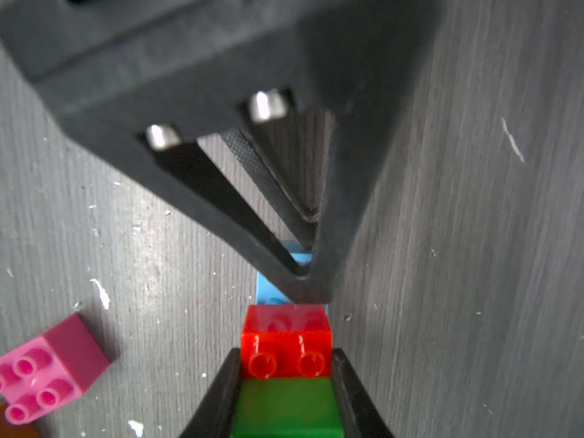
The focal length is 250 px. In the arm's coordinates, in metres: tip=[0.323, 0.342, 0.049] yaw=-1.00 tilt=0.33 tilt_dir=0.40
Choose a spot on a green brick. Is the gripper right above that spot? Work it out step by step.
Green brick: pixel (286, 406)
Going straight down, the gripper lands at: (297, 360)
Offset right in the picture ≈ -0.005 m
Offset up in the picture ≈ 0.002 m
Picture right, in the arm's axes = (cos(yaw), sin(yaw)) = (cos(-1.00), sin(-1.00)) = (0.540, -0.841)
Picture up, in the arm's axes = (-sin(yaw), cos(yaw)) = (0.841, 0.540)
Move = offset right * picture right + offset up * picture up = -0.005 * (0.540, -0.841) + 0.002 * (0.841, 0.540) = (-0.001, 0.005) m
Goal = tip + move = (0.323, 0.342) + (-0.001, 0.005) = (0.322, 0.347) m
Length of the move = sqrt((-0.001)^2 + 0.005^2) = 0.005 m
Lined up (within 0.02 m)? 0.005 < 0.02, so yes
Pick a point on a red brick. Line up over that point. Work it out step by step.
Red brick: pixel (286, 333)
Going straight down, the gripper lands at: (297, 360)
Offset right in the picture ≈ -0.004 m
Offset up in the picture ≈ 0.017 m
Picture right, in the arm's axes = (cos(yaw), sin(yaw)) = (cos(-1.00), sin(-1.00)) = (0.540, -0.841)
Picture up, in the arm's axes = (-sin(yaw), cos(yaw)) = (0.841, 0.540)
Move = offset right * picture right + offset up * picture up = -0.004 * (0.540, -0.841) + 0.017 * (0.841, 0.540) = (0.012, 0.013) m
Goal = tip + move = (0.323, 0.342) + (0.012, 0.013) = (0.335, 0.355) m
Length of the move = sqrt(0.012^2 + 0.013^2) = 0.018 m
Lined up before the move (within 0.02 m)? 0.018 < 0.02, so yes
